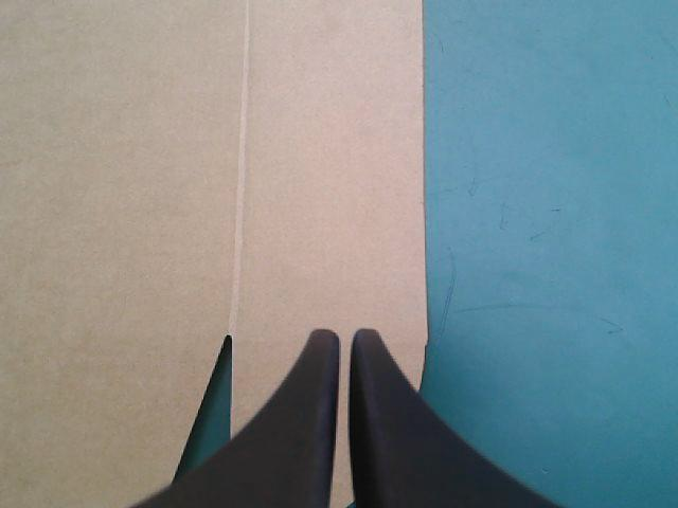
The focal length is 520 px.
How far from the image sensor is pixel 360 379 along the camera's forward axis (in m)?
0.096

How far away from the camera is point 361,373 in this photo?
0.097m

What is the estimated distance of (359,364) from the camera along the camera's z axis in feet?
0.329

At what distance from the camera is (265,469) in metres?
0.066

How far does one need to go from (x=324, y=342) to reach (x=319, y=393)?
0.022 meters

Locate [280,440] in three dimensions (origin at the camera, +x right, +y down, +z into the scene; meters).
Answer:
(-0.008, 0.030, 0.074)

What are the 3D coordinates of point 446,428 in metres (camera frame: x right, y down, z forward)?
(0.016, 0.030, 0.079)

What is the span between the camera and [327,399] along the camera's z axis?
8.9 centimetres

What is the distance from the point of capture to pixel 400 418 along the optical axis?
0.082m

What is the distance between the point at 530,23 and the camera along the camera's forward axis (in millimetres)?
263

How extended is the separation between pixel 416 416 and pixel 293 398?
0.066ft

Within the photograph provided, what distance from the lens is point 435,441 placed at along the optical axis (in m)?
0.076

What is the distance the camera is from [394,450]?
0.237ft

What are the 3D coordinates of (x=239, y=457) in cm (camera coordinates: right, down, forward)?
(-1.3, 3.0, 6.9)
